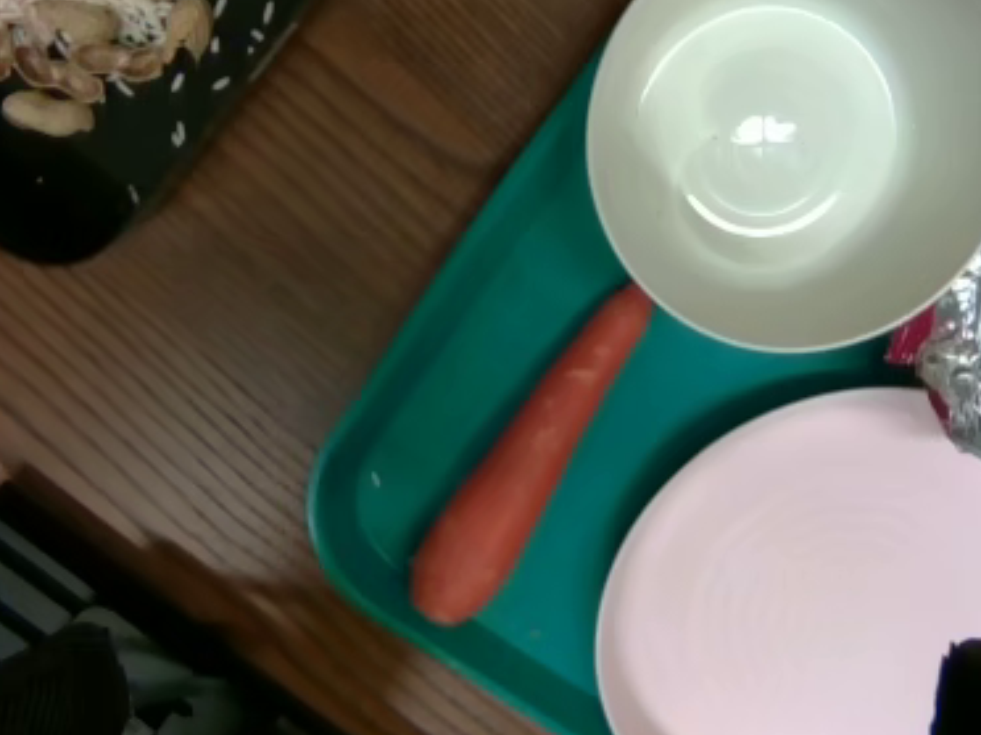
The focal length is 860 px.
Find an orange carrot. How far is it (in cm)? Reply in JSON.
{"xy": [486, 525], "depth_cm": 28.1}
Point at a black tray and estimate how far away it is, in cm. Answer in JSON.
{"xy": [51, 196], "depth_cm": 27.9}
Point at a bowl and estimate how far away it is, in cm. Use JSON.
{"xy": [808, 101], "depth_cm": 27.1}
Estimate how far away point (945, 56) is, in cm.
24.3
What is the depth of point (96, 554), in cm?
31.2
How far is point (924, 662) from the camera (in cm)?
32.1
